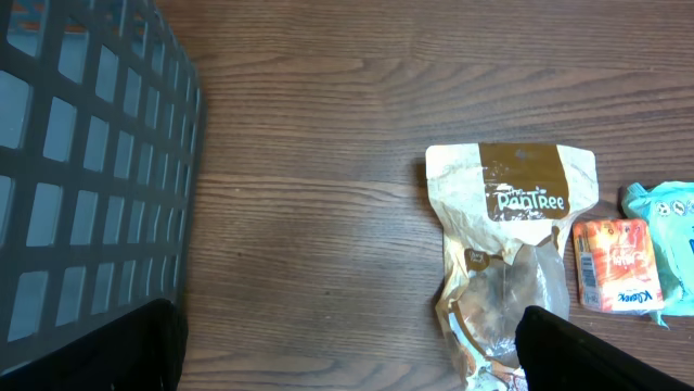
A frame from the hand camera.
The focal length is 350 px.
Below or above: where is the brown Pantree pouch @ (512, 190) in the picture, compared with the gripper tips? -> The brown Pantree pouch @ (512, 190) appears above the gripper tips in the picture.
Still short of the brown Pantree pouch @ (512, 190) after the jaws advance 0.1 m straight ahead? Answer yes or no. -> Yes.
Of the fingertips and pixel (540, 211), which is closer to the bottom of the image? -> The fingertips are closer to the bottom edge than pixel (540, 211).
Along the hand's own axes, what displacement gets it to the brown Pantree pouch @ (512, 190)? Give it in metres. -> It's 0.128 m to the right, 0.044 m down and 0.178 m forward.
